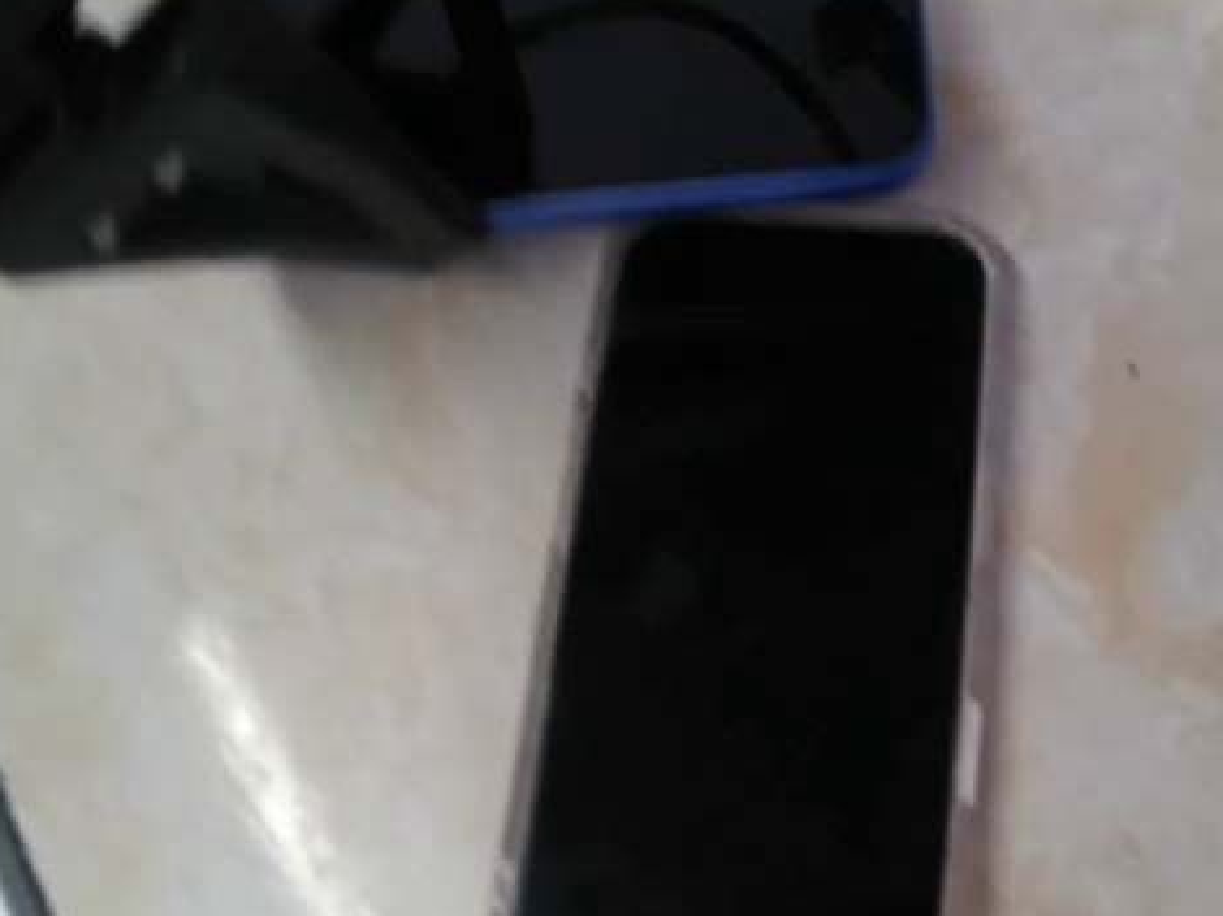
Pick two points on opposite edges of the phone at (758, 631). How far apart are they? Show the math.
Real size ≈ 7.2 cm
Opposite edges: (552, 602), (969, 662)
Apparent size = √((969 - 552)² + (662 - 602)²) = 421 px
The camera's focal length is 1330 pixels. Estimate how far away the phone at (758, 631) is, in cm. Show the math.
Depth = focal length · real size / apparent size = 1330 · 7.2 / 421 = 22.7 cm
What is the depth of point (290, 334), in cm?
26.5
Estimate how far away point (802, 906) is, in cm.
20.4
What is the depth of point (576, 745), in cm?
21.9
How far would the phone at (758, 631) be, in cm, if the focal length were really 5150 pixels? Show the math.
Depth = focal length · real size / apparent size = 5150 · 7.2 / 421 = 88.1 cm
